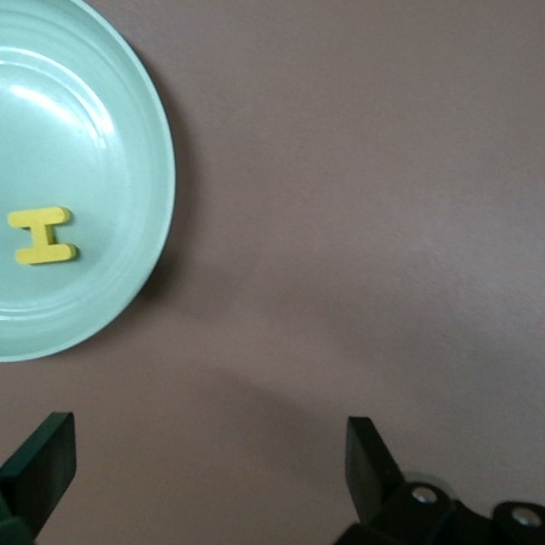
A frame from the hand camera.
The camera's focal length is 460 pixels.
Input: Is the green plate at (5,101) less than 0.1 metres from where the fingers end? (Y/N)
Output: N
